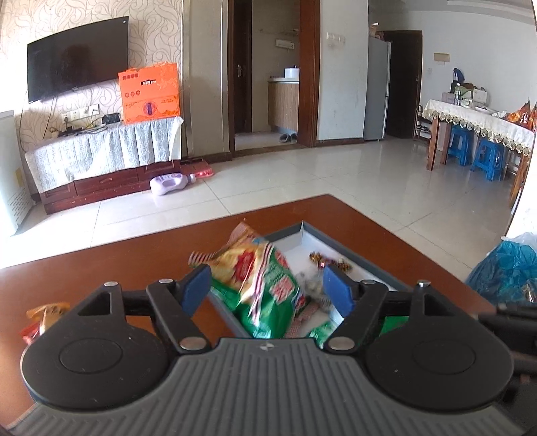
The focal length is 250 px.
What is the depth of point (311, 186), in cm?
178.8
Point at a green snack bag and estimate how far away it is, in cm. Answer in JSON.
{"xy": [254, 282], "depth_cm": 20.7}
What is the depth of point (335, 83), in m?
2.57
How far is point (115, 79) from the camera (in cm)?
156.2
